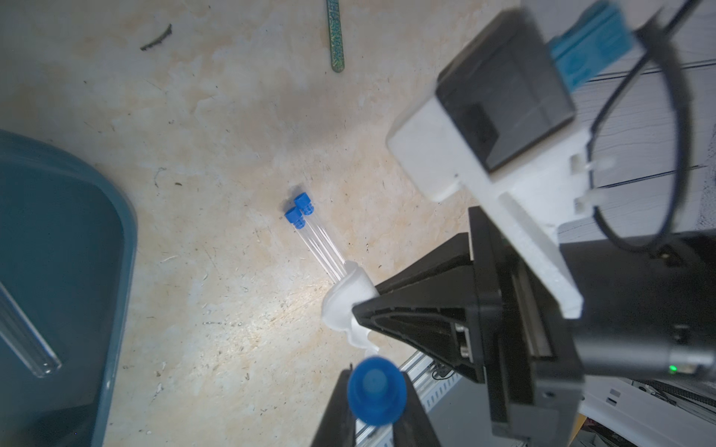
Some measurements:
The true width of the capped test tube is 1.8 cm.
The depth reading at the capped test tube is 7.3 cm.
